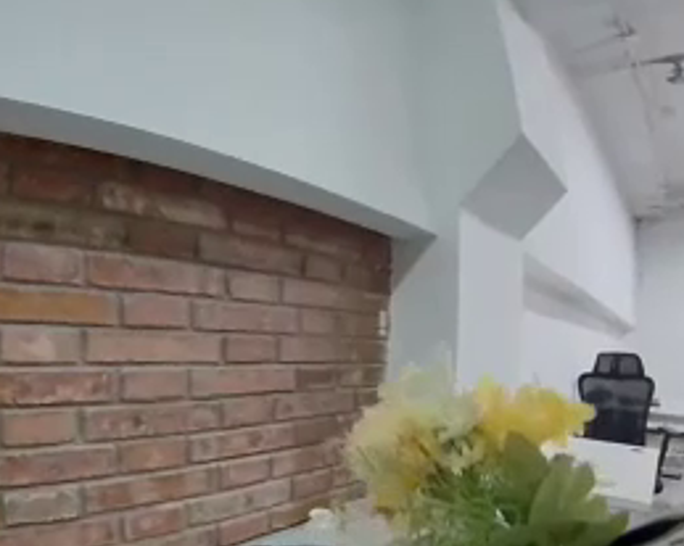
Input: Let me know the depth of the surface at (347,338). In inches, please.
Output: about 34.7 inches
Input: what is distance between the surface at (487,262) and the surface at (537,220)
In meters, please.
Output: about 0.290 meters
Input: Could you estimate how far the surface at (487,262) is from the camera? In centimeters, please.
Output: about 100.2 centimeters
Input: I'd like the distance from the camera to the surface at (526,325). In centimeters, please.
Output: about 175.4 centimeters
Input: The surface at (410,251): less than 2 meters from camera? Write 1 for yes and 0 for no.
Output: 1
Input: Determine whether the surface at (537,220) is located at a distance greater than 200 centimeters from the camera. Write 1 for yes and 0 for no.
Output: 0
